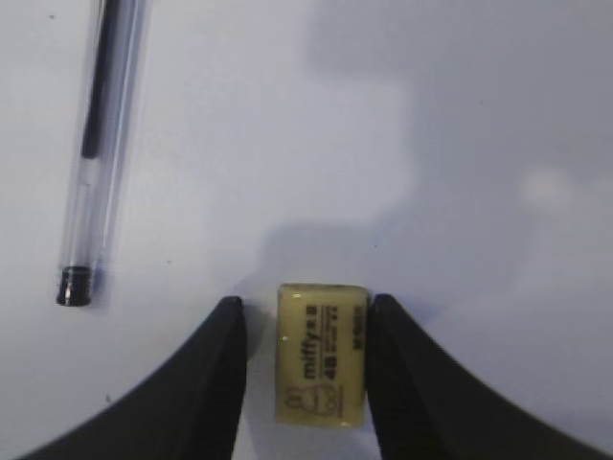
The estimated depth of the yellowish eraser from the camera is 4 in.
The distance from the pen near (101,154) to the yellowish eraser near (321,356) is 3 in.
